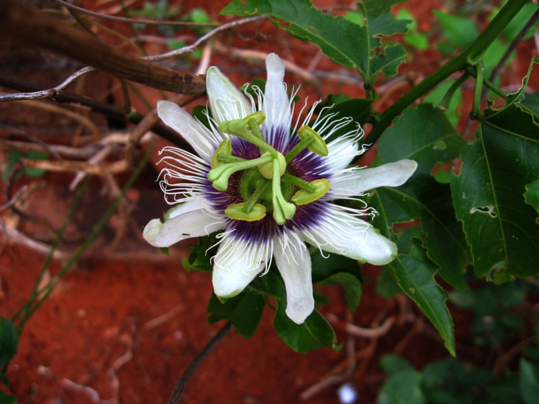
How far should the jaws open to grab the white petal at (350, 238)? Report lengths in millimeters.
10mm
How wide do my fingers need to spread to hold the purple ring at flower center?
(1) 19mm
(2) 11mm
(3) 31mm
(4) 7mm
3
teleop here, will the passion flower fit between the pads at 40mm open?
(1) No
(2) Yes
1
